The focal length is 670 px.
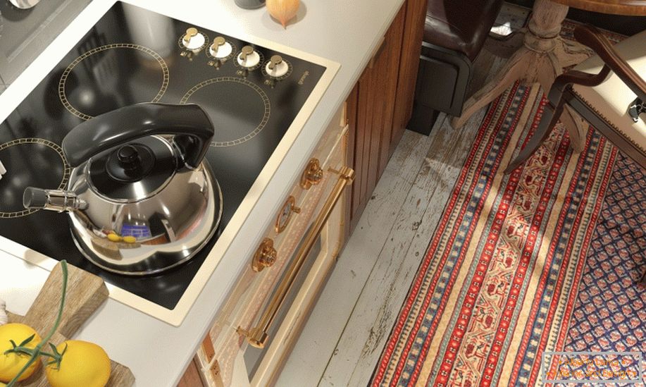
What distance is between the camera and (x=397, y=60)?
167 centimetres

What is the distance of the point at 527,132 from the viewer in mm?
2369

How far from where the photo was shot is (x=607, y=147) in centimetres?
233

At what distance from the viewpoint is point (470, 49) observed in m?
1.95

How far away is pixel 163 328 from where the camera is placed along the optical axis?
3.14 ft

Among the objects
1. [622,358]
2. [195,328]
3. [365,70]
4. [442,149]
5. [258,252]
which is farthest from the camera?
[442,149]

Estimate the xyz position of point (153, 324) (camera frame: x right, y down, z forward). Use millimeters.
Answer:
(-240, 186, 958)

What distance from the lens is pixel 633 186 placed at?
2.24 meters

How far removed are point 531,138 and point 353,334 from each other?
86 centimetres

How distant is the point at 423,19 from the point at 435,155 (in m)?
0.65

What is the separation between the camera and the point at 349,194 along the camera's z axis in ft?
5.79

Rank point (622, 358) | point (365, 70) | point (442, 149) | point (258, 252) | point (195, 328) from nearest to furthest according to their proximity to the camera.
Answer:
1. point (195, 328)
2. point (258, 252)
3. point (365, 70)
4. point (622, 358)
5. point (442, 149)

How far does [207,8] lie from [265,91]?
25cm

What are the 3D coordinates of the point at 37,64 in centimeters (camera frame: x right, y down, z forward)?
(-53, -24, 124)

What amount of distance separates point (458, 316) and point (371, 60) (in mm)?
903

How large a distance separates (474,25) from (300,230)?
95 centimetres

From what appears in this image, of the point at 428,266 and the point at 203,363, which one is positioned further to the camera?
the point at 428,266

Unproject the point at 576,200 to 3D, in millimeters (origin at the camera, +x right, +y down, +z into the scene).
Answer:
(830, 23, 2203)

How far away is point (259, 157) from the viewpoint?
1141 mm

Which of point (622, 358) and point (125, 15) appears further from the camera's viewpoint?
point (622, 358)

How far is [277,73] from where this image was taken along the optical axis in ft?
4.05

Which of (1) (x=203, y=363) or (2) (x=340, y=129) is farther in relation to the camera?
(2) (x=340, y=129)

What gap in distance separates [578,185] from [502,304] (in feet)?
1.77
